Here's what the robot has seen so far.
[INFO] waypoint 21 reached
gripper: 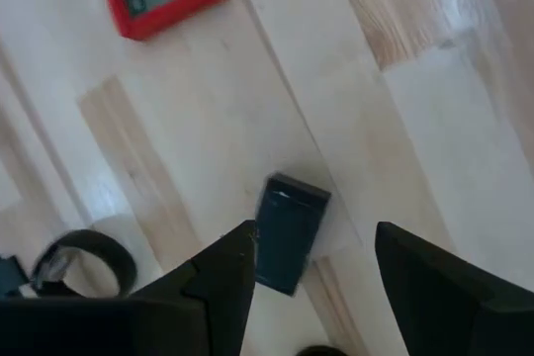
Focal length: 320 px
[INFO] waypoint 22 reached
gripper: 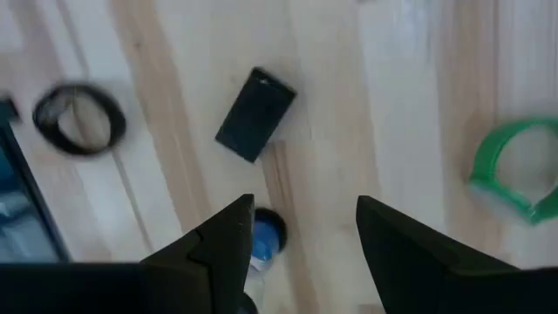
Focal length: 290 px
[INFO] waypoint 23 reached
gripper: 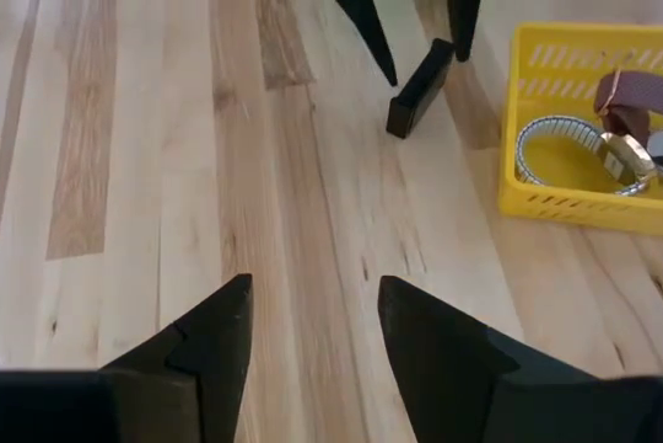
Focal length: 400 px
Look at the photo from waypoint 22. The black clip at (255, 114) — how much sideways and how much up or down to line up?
Left by 2.8 centimetres; up by 1.5 centimetres.
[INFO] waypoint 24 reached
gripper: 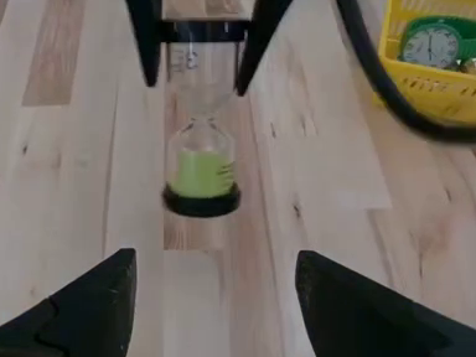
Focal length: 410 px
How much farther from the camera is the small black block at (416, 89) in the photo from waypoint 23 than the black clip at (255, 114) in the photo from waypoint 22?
5.9 centimetres.
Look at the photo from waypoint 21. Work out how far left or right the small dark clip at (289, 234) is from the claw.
Left by 1.0 centimetres.
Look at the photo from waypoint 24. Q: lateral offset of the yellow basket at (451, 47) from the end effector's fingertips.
Right by 21.0 centimetres.
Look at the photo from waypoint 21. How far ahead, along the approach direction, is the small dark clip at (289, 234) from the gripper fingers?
5.4 centimetres.
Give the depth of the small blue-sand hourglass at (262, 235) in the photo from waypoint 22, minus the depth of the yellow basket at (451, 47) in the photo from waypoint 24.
-10.2 centimetres.
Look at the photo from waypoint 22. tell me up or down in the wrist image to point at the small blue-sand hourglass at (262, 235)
Down.
